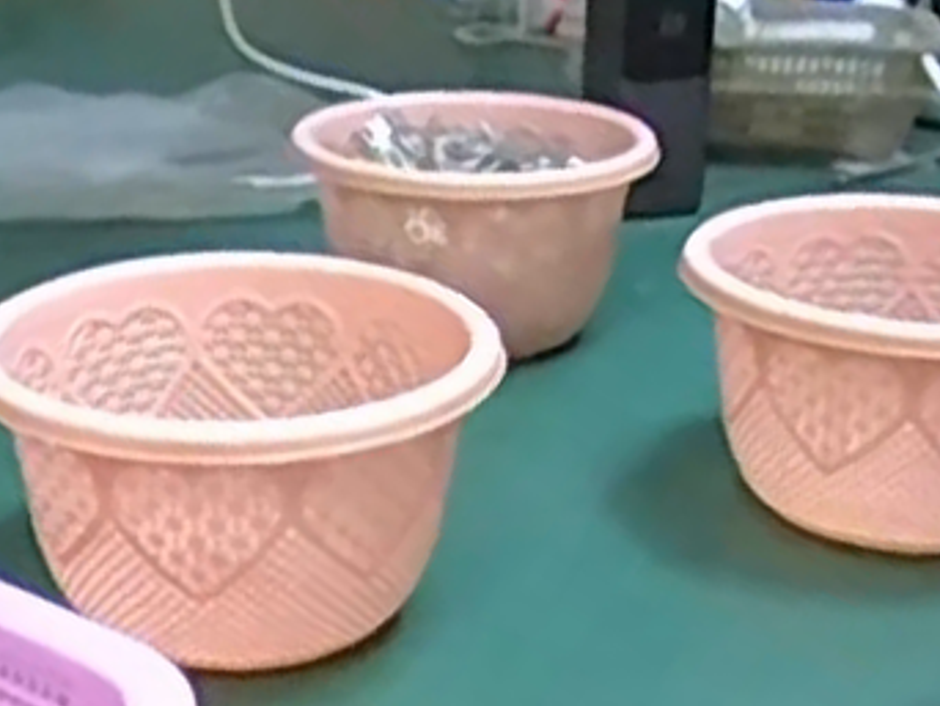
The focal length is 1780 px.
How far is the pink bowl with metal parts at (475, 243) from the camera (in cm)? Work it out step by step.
Endpoints: (295, 148), (659, 148)
True size ~ 15.3 cm
Size in the image = 659 - 295 = 364 px
Depth = focal length * true size / size in the image = 1780 * 15.3 / 364 = 74.8 cm
